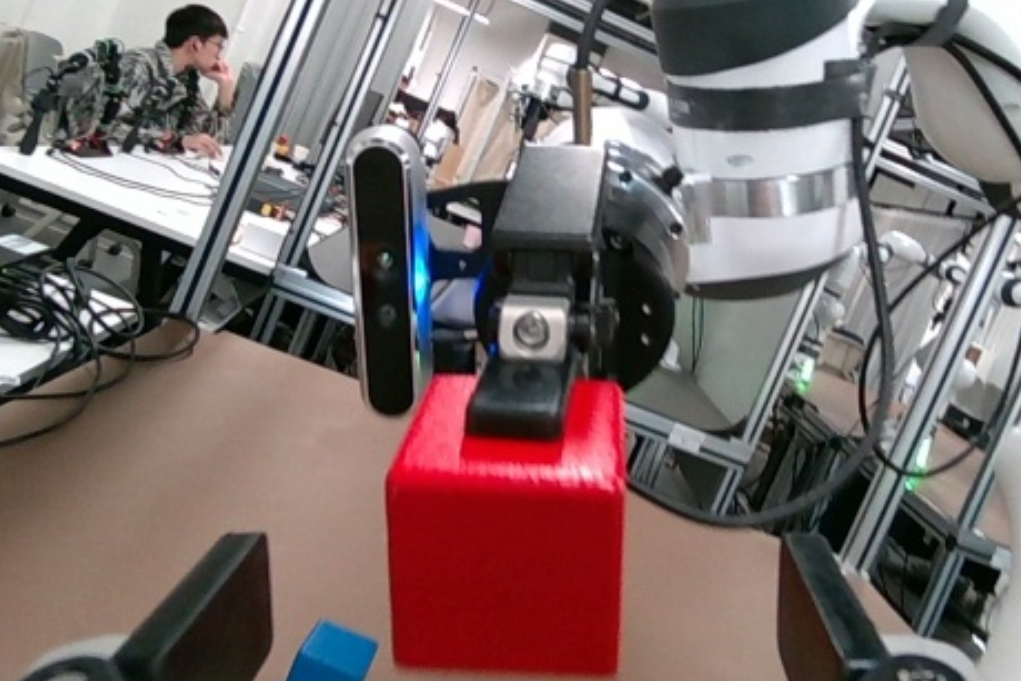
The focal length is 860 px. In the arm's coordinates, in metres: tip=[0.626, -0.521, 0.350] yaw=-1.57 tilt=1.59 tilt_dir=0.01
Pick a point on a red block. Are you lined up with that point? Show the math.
Red block: at (502, 526)
Going straight down, the gripper lands: below the image
Error right in the image ~ -0.002 m
Error up in the image ~ 0.065 m
Image right, in the arm's axes = (cos(yaw), sin(yaw)) = (cos(-1.57), sin(-1.57)) = (0.001, -1.000)
Image up, in the arm's axes = (-sin(yaw), cos(yaw)) = (1.000, 0.001)
Move = error right * image right + error up * image up = -0.002 * (0.001, -1.000) + 0.065 * (1.000, 0.001) = (0.065, 0.002) m
New position = tip + move = (0.626, -0.521) + (0.065, 0.002) = (0.691, -0.519) m
Length of the move = sqrt(0.065**2 + 0.002**2) = 0.065 m
Lined up (within 0.02 m)? 0.065 >= 0.02, so no
